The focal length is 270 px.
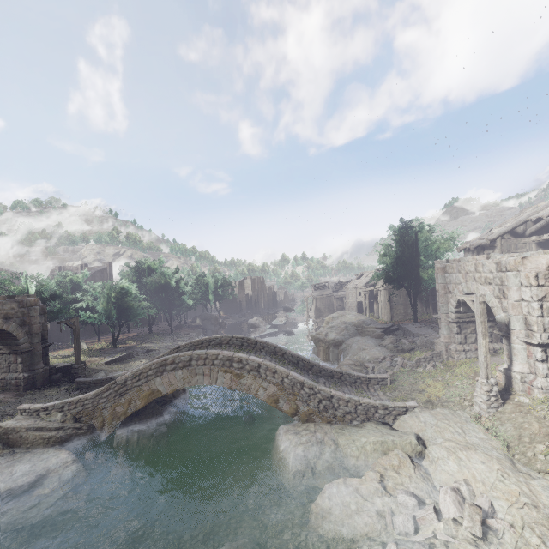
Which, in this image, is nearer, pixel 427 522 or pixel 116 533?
pixel 427 522

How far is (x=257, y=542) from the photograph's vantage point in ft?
27.6

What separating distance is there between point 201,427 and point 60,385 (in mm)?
11554

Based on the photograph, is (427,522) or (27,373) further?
(27,373)

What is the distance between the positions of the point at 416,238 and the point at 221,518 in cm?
3389

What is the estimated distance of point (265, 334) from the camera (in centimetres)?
5109

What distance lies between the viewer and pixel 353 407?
1312 cm

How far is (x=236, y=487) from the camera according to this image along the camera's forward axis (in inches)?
436

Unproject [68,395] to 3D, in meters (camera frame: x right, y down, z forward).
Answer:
(-12.91, 7.59, 17.17)

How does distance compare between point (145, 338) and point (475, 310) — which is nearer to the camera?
point (475, 310)

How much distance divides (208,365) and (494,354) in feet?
54.5

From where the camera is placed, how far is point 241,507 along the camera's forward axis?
10062 millimetres

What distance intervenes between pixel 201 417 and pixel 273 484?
27.0 feet

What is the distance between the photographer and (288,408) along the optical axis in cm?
1331

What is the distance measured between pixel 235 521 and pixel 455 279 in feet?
53.6

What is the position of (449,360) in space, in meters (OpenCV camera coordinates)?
(10.76, 5.31, 16.92)

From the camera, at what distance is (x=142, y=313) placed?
33.4m

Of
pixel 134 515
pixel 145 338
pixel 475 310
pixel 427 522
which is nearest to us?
pixel 427 522

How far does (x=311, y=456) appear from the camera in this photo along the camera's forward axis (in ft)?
37.4

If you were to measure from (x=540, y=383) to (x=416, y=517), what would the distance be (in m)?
7.84

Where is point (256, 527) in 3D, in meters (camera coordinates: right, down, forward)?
(-0.58, 8.39, 9.09)

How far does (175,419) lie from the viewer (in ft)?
52.9

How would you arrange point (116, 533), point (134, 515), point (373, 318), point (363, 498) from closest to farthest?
point (363, 498), point (116, 533), point (134, 515), point (373, 318)
